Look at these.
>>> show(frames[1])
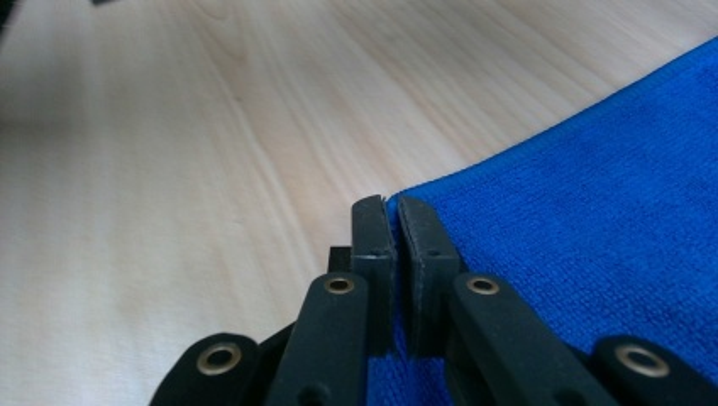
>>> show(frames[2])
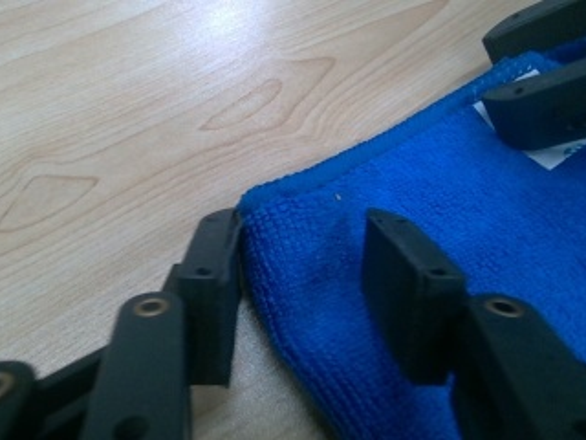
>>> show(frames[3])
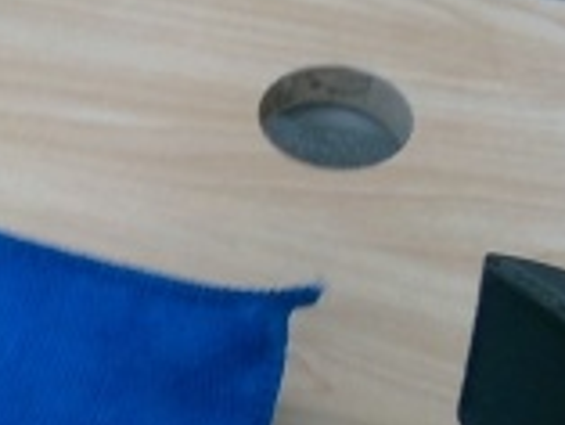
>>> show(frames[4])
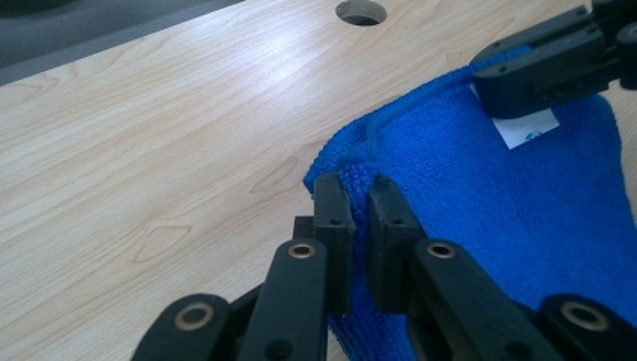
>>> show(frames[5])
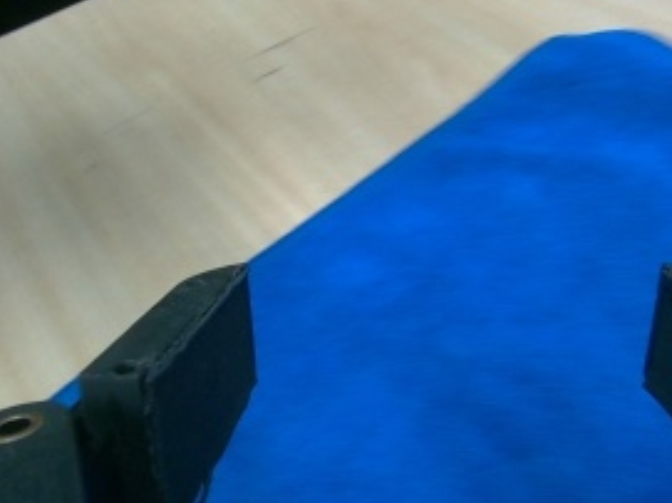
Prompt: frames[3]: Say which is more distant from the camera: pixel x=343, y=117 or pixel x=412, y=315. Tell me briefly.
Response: I think pixel x=343, y=117.

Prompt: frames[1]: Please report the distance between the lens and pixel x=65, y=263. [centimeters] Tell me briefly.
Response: It's roughly 13.6cm from the lens.

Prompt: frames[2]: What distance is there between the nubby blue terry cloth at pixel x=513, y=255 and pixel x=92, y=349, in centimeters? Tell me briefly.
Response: That's roughly 11.0cm.

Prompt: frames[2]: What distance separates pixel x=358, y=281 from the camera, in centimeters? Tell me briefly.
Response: Roughly 9.9cm.

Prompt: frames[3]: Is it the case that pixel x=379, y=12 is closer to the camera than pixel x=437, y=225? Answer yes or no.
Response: No

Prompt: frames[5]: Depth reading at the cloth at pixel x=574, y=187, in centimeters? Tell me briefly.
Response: 21.0cm or so.

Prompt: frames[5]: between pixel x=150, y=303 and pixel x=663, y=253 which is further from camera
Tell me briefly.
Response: pixel x=150, y=303

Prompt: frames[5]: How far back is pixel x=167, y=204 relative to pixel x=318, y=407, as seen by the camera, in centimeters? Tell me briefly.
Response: Pixel x=167, y=204 is farther by 7.8cm.

